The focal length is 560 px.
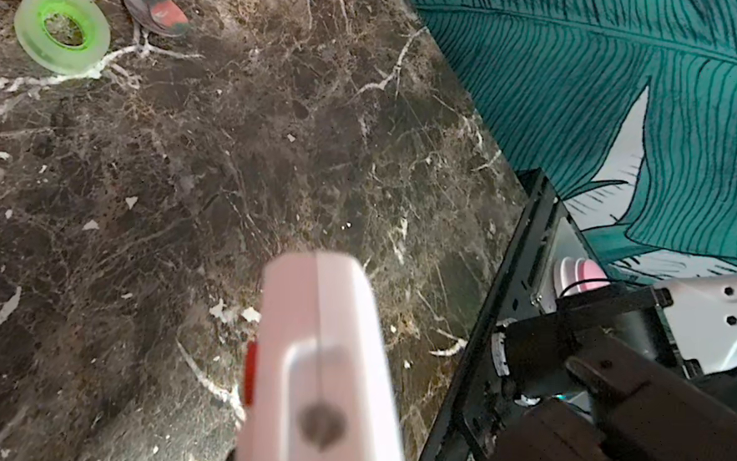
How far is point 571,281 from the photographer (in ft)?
2.277

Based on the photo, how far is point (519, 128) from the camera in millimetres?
767

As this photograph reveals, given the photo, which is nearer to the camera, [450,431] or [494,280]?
[450,431]

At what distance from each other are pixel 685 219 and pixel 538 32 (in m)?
0.280

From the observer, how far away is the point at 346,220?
0.453 metres

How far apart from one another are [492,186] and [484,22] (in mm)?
208

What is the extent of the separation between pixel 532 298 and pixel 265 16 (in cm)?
38.2

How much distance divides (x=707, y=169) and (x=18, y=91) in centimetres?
71.8

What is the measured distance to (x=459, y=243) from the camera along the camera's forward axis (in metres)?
0.572

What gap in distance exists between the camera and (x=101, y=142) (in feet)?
1.011

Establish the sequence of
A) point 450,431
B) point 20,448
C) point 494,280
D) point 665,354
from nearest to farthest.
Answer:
point 20,448, point 665,354, point 450,431, point 494,280

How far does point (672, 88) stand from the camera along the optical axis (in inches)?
26.37

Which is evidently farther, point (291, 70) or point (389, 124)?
point (389, 124)

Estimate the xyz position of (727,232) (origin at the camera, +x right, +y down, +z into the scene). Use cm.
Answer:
(42.4, -0.4, 72.8)

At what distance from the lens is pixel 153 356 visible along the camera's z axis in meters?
0.300

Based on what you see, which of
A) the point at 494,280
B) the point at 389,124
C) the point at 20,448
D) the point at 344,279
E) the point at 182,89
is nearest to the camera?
the point at 344,279

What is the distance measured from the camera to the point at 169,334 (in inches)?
12.20

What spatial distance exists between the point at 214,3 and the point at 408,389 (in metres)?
0.313

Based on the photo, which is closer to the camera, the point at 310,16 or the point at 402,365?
the point at 402,365

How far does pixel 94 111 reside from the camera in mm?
310

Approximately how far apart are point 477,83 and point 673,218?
0.287 metres

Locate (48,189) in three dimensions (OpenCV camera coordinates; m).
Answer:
(-0.168, -0.020, 0.278)

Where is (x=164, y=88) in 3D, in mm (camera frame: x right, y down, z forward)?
(-136, -88, 352)
